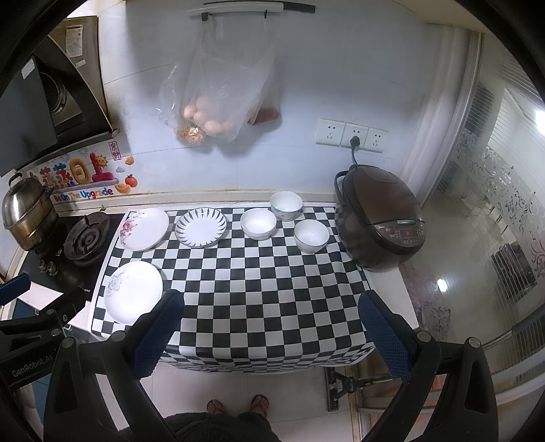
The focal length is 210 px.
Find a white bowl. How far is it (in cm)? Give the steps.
Location: (258, 223)
Endpoints: (240, 224), (276, 224)
Size in the image = 276 - 240 = 36 px
True size ≈ 11.4 cm
Distance = focal length * true size / size in the image = 210 * 11.4 / 36 = 66.5 cm
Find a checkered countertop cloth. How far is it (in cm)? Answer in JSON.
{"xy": [265, 306], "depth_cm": 53.3}
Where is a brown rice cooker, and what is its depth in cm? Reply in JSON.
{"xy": [381, 224], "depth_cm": 48.8}
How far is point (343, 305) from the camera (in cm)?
54.3
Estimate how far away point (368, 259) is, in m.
0.56
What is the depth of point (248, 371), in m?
0.62
